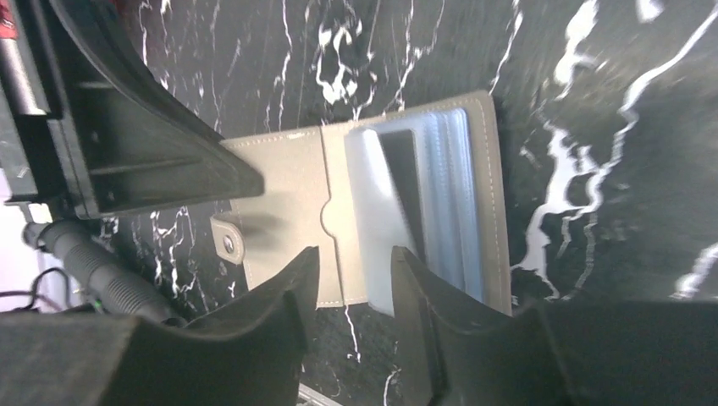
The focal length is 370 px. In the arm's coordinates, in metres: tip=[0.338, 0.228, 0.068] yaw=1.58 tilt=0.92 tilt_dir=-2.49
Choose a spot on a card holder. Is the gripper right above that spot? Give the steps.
Card holder: at (279, 186)
Spot straight below the gripper: (395, 237)
Offset right in the image ≈ -0.073 m
Offset up in the image ≈ 0.020 m
Image right, in the arm's axes = (cos(yaw), sin(yaw)) = (cos(1.58), sin(1.58)) = (-0.009, 1.000)
Image up, in the arm's axes = (-sin(yaw), cos(yaw)) = (-1.000, -0.009)
Move = offset right × image right + offset up × image up = -0.073 × (-0.009, 1.000) + 0.020 × (-1.000, -0.009) = (-0.019, -0.073) m
Target = tip + move = (0.338, 0.228) + (-0.019, -0.073) = (0.319, 0.155) m
Length of the move = √((-0.019)² + (-0.073)²) = 0.075 m
Lined up (within 0.02 m)? 0.075 ≥ 0.02, so no
